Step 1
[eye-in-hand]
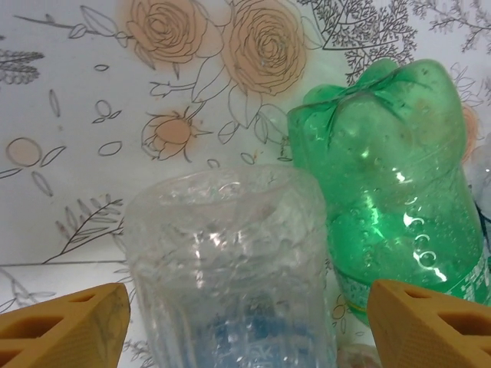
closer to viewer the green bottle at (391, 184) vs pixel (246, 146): The green bottle at (391, 184).
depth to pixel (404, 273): 11.0 centimeters.
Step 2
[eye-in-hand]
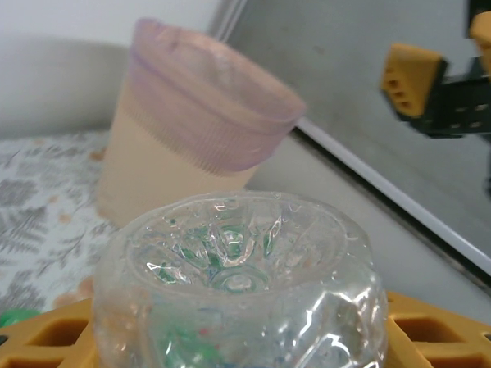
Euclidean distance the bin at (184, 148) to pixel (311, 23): 54.5 centimeters.
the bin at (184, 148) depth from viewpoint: 41.2 centimeters.
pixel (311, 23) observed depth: 76.8 centimeters.
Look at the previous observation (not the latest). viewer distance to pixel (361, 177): 9.9 centimeters.
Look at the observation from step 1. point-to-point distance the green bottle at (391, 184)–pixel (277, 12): 8.4 centimeters.
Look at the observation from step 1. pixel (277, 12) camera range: 12.5 centimeters.
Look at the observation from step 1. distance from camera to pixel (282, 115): 13.5 centimeters.
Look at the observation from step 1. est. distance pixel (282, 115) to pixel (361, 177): 5.1 centimeters.
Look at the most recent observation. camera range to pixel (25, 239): 43.8 centimeters.
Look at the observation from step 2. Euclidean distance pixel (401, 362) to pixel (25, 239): 51.0 centimeters.
